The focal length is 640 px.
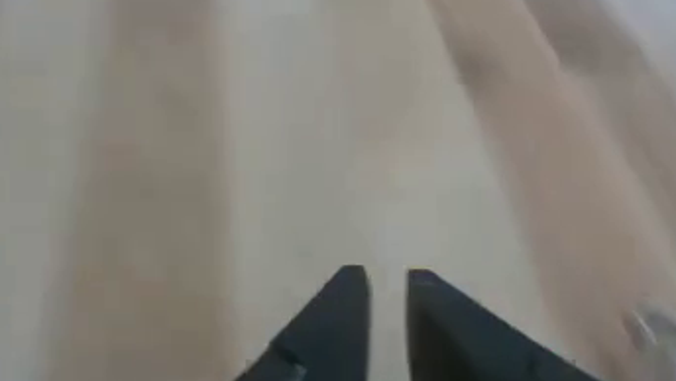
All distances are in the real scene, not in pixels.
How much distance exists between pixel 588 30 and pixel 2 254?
23.9cm

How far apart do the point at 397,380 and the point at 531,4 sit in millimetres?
192

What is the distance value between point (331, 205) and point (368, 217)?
1.2cm

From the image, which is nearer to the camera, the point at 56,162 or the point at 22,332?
the point at 22,332

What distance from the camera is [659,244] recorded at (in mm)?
197

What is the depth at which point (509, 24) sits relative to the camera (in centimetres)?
27.1

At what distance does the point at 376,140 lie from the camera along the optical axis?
21.9 centimetres

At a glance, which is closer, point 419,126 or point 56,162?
point 56,162

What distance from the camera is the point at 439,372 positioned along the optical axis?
0.273 feet

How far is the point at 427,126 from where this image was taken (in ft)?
0.738

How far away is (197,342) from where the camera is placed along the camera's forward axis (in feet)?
0.540

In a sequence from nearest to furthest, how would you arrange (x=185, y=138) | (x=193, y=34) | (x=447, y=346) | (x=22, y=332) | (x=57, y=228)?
(x=447, y=346), (x=22, y=332), (x=57, y=228), (x=185, y=138), (x=193, y=34)

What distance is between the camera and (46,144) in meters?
0.208

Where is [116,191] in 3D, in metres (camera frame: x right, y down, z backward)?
(-0.069, 0.000, -0.196)

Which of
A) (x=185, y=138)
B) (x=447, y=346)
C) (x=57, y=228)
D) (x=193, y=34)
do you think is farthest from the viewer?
(x=193, y=34)

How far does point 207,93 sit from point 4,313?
0.332 ft

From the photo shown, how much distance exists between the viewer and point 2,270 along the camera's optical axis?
6.87 inches

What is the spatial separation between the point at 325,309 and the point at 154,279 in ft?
0.338

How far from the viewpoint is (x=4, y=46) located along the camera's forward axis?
24.0 centimetres

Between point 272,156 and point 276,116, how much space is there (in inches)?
0.77

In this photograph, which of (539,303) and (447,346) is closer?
(447,346)

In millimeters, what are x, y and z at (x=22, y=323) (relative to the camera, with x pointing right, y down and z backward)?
(-82, 35, -164)

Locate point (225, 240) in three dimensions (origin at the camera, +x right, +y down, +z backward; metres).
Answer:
(-0.033, 0.015, -0.186)
